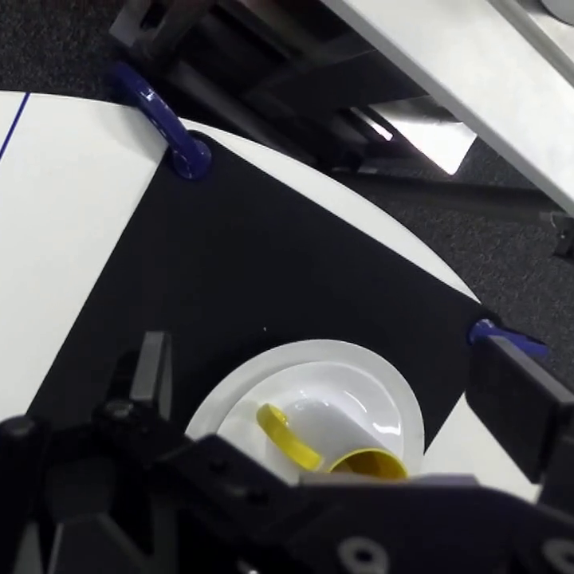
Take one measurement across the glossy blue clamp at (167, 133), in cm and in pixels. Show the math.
True size ≈ 10.1 cm
Endpoints: (110, 72), (205, 174)
Size in the image = √((205 − 110)² + (174 − 72)²) = 139 px
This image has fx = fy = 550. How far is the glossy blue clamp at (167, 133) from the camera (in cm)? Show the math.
Distance = focal length × true size / size in the image = 550 × 10.1 / 139 = 40.0 cm
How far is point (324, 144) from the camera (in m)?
1.11
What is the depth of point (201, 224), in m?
0.44
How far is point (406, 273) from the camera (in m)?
0.49
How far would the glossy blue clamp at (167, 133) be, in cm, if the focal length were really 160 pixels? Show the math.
Distance = focal length × true size / size in the image = 160 × 10.1 / 139 = 11.6 cm
